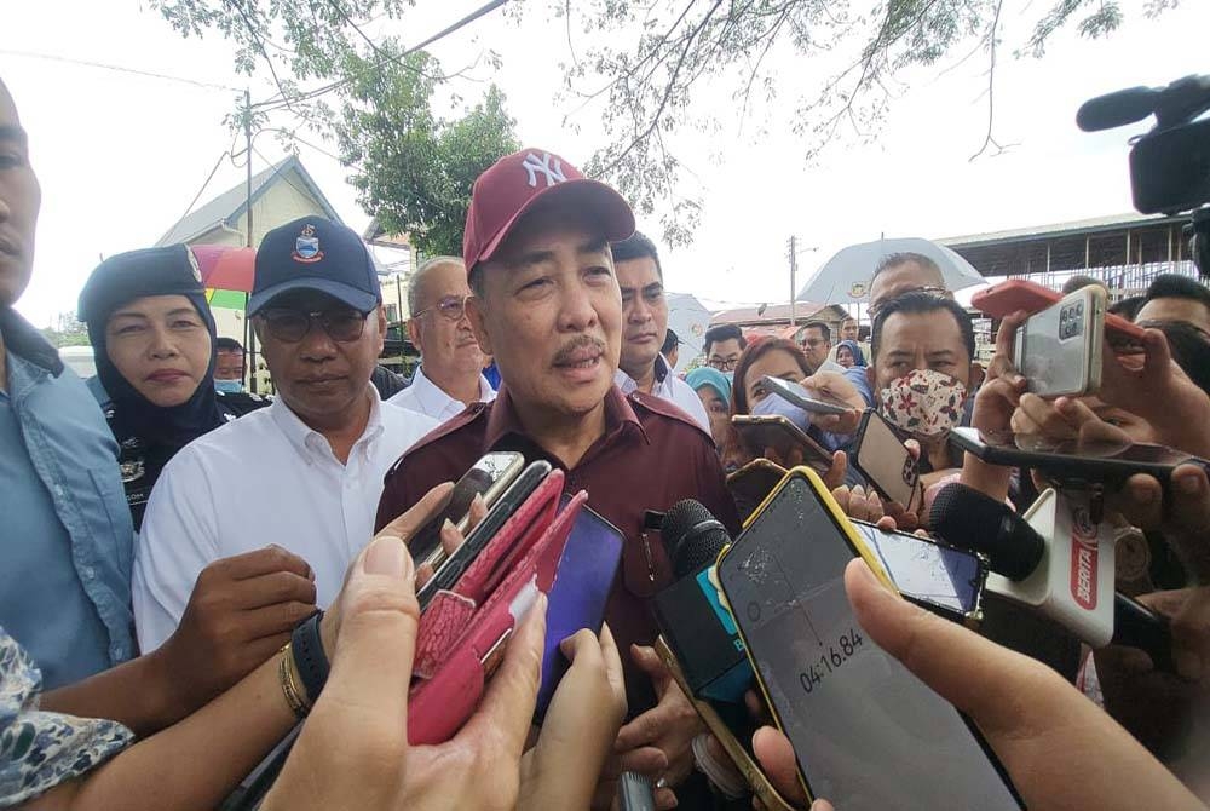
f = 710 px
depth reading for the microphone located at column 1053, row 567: 21.6 in
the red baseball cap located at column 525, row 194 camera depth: 32.0 in
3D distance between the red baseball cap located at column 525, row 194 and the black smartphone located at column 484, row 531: 18.7 in
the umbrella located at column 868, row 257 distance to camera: 140.3 in
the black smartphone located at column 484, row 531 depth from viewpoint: 18.4 in
